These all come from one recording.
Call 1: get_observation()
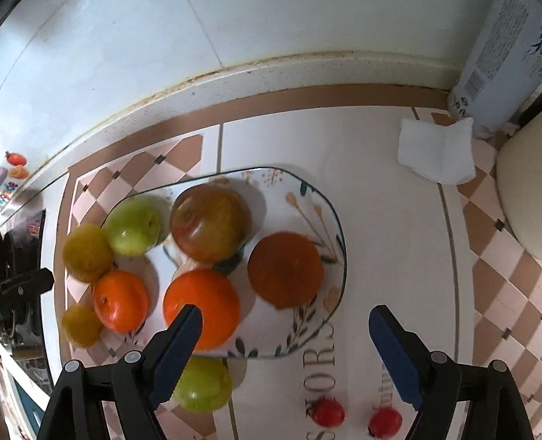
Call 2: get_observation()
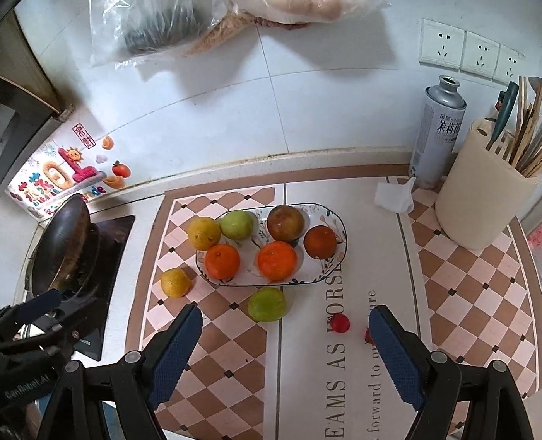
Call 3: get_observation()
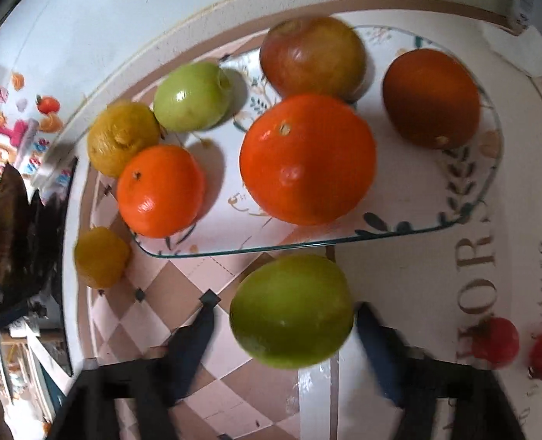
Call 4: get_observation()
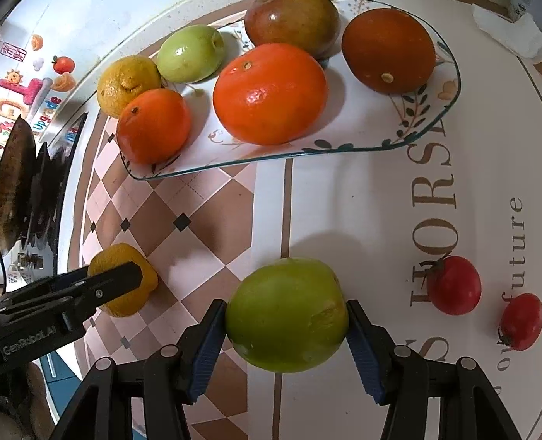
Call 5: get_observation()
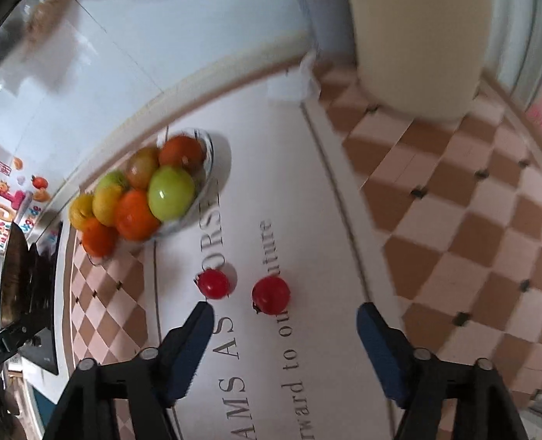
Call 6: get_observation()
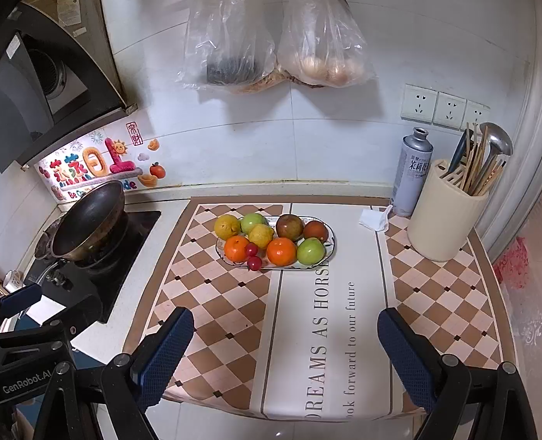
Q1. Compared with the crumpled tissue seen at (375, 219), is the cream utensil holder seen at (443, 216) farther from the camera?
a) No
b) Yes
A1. a

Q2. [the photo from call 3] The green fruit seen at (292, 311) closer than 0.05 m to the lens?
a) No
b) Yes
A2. a

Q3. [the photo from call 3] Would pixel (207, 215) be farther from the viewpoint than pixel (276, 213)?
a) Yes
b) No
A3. a

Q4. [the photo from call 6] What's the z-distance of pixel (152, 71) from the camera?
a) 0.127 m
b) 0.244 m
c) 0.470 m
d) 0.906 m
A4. c

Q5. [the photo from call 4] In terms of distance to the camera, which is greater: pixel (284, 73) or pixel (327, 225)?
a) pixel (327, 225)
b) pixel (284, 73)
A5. a

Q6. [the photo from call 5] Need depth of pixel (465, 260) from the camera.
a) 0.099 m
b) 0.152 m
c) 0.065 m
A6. b

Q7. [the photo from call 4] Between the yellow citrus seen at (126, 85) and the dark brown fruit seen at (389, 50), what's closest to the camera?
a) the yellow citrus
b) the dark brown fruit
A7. b

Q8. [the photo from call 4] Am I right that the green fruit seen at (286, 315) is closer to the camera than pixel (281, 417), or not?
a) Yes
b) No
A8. a

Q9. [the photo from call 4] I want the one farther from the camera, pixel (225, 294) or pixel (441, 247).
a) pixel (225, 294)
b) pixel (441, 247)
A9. a

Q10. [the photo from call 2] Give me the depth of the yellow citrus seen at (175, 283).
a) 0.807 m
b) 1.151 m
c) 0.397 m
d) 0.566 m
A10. c

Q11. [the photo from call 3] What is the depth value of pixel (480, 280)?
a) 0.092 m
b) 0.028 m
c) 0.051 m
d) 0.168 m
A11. a

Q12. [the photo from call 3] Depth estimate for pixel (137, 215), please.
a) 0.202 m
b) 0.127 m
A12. b

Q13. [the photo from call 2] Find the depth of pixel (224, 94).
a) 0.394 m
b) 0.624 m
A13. a

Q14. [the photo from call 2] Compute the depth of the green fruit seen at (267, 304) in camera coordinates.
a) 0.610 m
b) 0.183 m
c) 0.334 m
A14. c

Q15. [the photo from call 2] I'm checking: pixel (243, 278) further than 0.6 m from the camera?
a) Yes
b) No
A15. b

